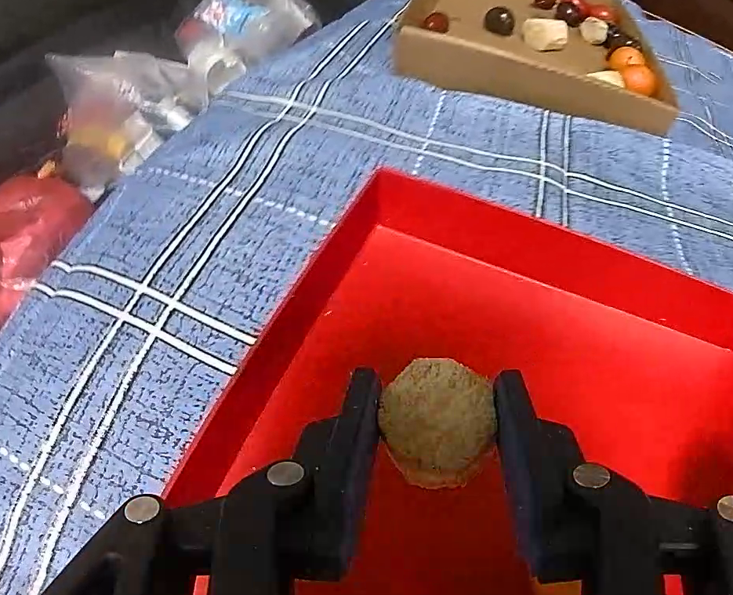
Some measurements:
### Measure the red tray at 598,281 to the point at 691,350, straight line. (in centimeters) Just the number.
5.8

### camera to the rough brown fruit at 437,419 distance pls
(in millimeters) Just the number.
105

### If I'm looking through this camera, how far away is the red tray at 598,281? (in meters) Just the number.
0.191

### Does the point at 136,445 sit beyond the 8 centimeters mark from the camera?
yes

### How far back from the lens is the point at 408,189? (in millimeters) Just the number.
201

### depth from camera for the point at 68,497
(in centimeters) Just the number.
13.1

